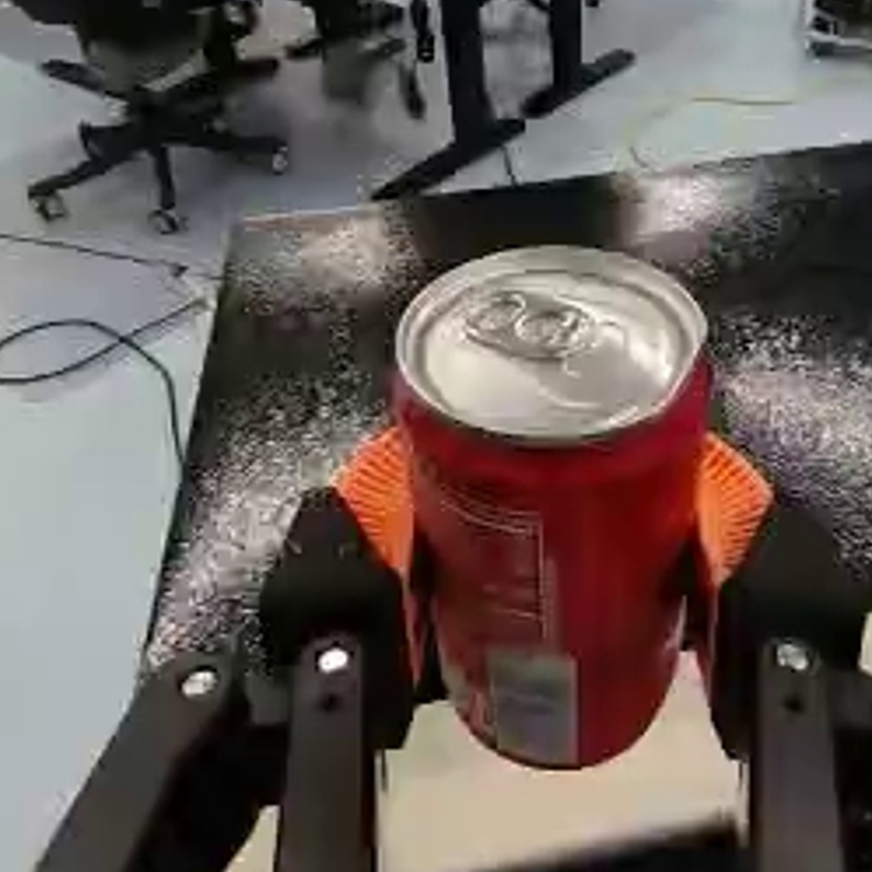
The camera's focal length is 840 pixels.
What's the grasp width for the red can? A rough figure will do.
That'd be about 2 inches.
The red can — how long is it? A rough figure will do.
4 inches.
Could you estimate how far the red can is from the camera? A rough figure will do.
The camera is 6 inches from the red can.
